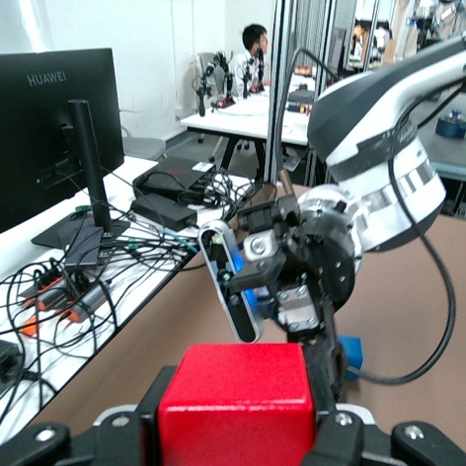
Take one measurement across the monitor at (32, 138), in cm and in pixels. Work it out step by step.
Real size ≈ 43.6 cm
Opposite edges: (28, 53), (38, 243)
Apparent size = √((38 - 28)² + (243 - 53)²) = 190 px
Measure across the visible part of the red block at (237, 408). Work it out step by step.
Real size ≈ 4.5 cm
Opposite edges: (159, 408), (313, 408)
Apparent size = 313 - 159 = 154 px
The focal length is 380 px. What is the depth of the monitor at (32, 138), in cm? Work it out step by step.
Depth = focal length · real size / apparent size = 380 · 43.6 / 190 = 87.2 cm
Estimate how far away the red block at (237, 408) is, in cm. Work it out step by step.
Depth = focal length · real size / apparent size = 380 · 4.5 / 154 = 11.1 cm
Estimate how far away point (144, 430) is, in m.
0.116
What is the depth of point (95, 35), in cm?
287.6
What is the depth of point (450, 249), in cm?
108.5
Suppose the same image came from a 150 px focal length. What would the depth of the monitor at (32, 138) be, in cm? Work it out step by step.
Depth = focal length · real size / apparent size = 150 · 43.6 / 190 = 34.4 cm
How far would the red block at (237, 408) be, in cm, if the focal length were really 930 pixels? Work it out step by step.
Depth = focal length · real size / apparent size = 930 · 4.5 / 154 = 27.2 cm
